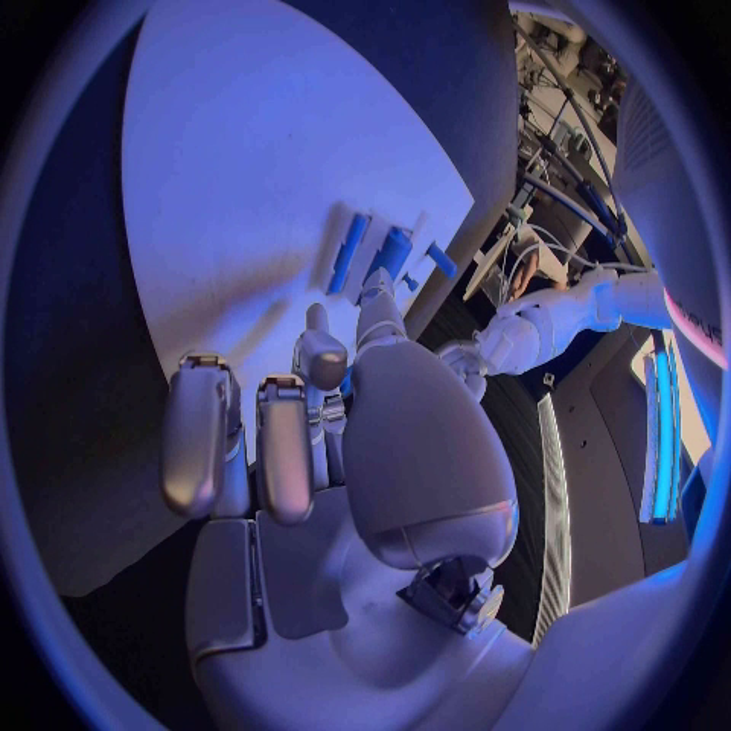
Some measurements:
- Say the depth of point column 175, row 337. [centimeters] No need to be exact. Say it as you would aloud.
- eight centimetres
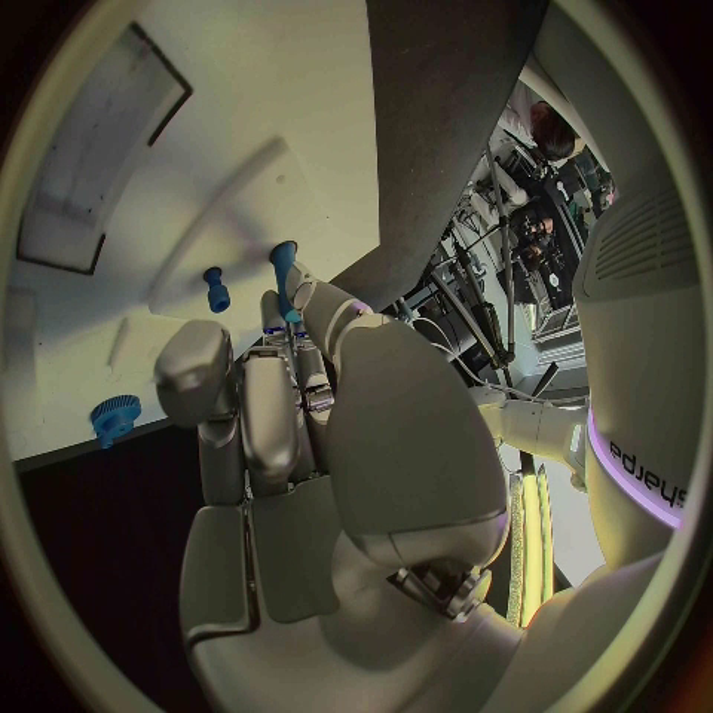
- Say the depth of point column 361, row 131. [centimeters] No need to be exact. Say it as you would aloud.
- nine centimetres
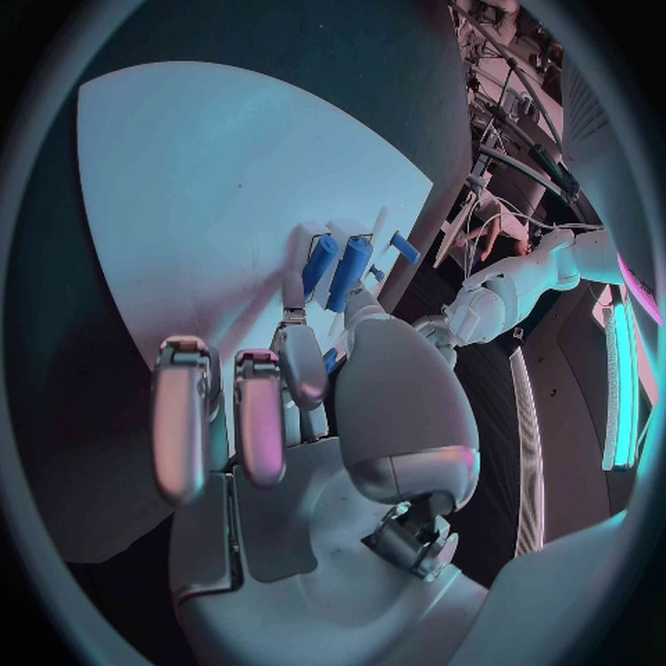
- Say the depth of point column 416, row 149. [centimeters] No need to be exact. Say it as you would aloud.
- sixteen centimetres
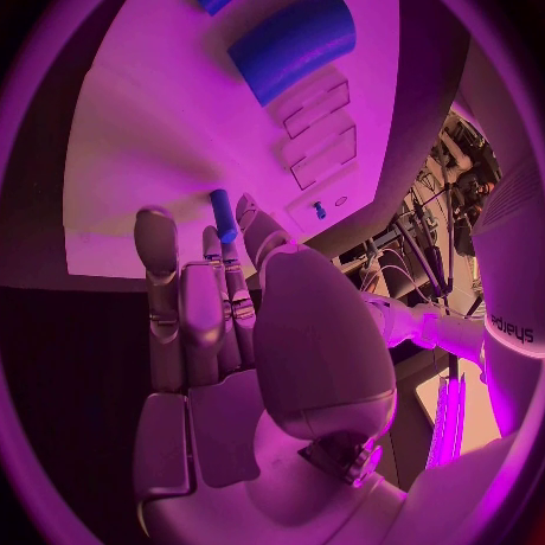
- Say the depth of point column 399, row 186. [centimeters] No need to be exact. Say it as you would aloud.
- twenty-nine centimetres
